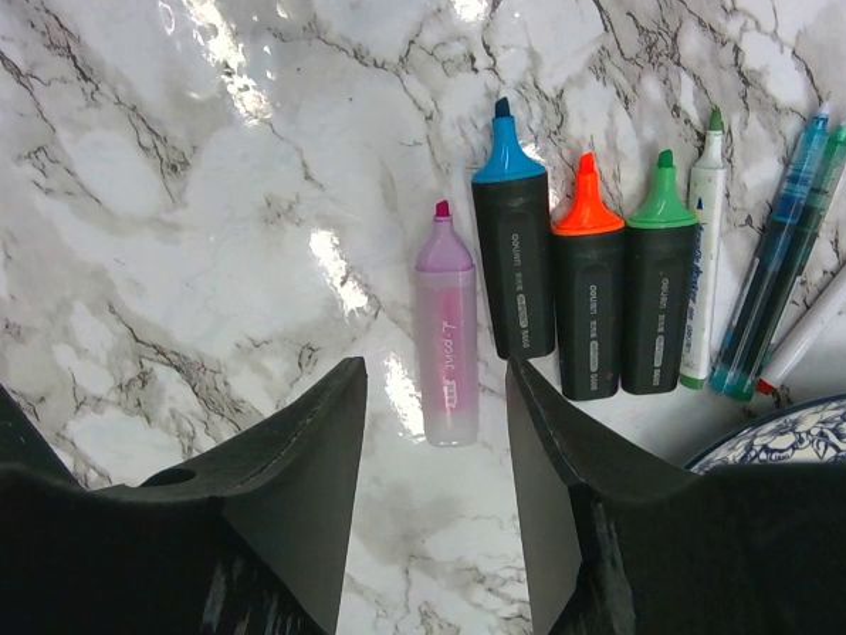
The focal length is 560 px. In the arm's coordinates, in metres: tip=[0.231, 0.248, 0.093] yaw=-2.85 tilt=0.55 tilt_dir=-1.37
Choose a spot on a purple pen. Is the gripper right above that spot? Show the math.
Purple pen: at (446, 273)
Spot straight below the gripper: (432, 295)
Error right in the picture ~ 0.005 m
Error up in the picture ~ 0.008 m
Picture right, in the arm's axes = (cos(yaw), sin(yaw)) = (cos(-2.85), sin(-2.85)) = (-0.958, -0.287)
Picture up, in the arm's axes = (-sin(yaw), cos(yaw)) = (0.287, -0.958)
Move = error right * picture right + error up * picture up = 0.005 * (-0.958, -0.287) + 0.008 * (0.287, -0.958) = (-0.002, -0.009) m
New position = tip + move = (0.231, 0.248) + (-0.002, -0.009) = (0.229, 0.239) m
Length of the move = sqrt((-0.002)**2 + (-0.009)**2) = 0.009 m
Lined up (within 0.02 m)? 0.009 < 0.02, so yes
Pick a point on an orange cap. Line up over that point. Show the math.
Orange cap: at (588, 216)
Spot straight below the gripper: (432, 295)
Error right in the picture ~ 0.057 m
Error up in the picture ~ 0.029 m
Picture right, in the arm's axes = (cos(yaw), sin(yaw)) = (cos(-2.85), sin(-2.85)) = (-0.958, -0.287)
Picture up, in the arm's axes = (-sin(yaw), cos(yaw)) = (0.287, -0.958)
Move = error right * picture right + error up * picture up = 0.057 * (-0.958, -0.287) + 0.029 * (0.287, -0.958) = (-0.046, -0.044) m
New position = tip + move = (0.231, 0.248) + (-0.046, -0.044) = (0.185, 0.204) m
Length of the move = sqrt((-0.046)**2 + (-0.044)**2) = 0.064 m
Lined up before the move (within 0.02 m)? 0.064 >= 0.02, so no
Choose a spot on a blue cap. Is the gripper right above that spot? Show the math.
Blue cap: at (508, 162)
Spot straight below the gripper: (432, 295)
Error right in the picture ~ 0.028 m
Error up in the picture ~ 0.048 m
Picture right, in the arm's axes = (cos(yaw), sin(yaw)) = (cos(-2.85), sin(-2.85)) = (-0.958, -0.287)
Picture up, in the arm's axes = (-sin(yaw), cos(yaw)) = (0.287, -0.958)
Move = error right * picture right + error up * picture up = 0.028 * (-0.958, -0.287) + 0.048 * (0.287, -0.958) = (-0.013, -0.054) m
New position = tip + move = (0.231, 0.248) + (-0.013, -0.054) = (0.218, 0.194) m
Length of the move = sqrt((-0.013)**2 + (-0.054)**2) = 0.056 m
Lined up (within 0.02 m)? 0.056 >= 0.02, so no
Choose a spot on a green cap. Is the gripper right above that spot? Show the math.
Green cap: at (663, 209)
Spot straight below the gripper: (432, 295)
Error right in the picture ~ 0.084 m
Error up in the picture ~ 0.031 m
Picture right, in the arm's axes = (cos(yaw), sin(yaw)) = (cos(-2.85), sin(-2.85)) = (-0.958, -0.287)
Picture up, in the arm's axes = (-sin(yaw), cos(yaw)) = (0.287, -0.958)
Move = error right * picture right + error up * picture up = 0.084 * (-0.958, -0.287) + 0.031 * (0.287, -0.958) = (-0.072, -0.054) m
New position = tip + move = (0.231, 0.248) + (-0.072, -0.054) = (0.159, 0.194) m
Length of the move = sqrt((-0.072)**2 + (-0.054)**2) = 0.090 m
Lined up (within 0.02 m)? 0.090 >= 0.02, so no
